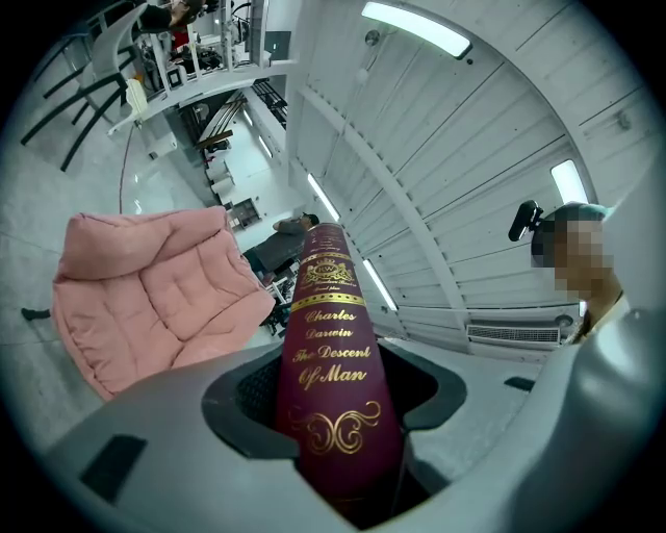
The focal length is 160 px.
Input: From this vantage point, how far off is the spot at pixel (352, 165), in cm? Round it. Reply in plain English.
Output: Along the camera's viewing axis, the spot at pixel (352, 165) is 259 centimeters out.
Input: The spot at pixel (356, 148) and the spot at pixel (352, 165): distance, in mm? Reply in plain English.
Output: Straight-line distance, the spot at pixel (356, 148) to the spot at pixel (352, 165): 511 millimeters.
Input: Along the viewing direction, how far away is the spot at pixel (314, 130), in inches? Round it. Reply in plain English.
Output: The spot at pixel (314, 130) appears at a camera distance of 110 inches.
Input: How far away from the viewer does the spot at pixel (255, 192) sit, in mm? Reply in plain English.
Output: From where the picture was taken, the spot at pixel (255, 192) is about 4682 millimeters away.
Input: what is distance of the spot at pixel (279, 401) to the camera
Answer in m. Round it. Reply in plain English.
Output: The spot at pixel (279, 401) is at a depth of 0.07 meters.
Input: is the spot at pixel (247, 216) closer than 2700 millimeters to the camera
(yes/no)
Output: no
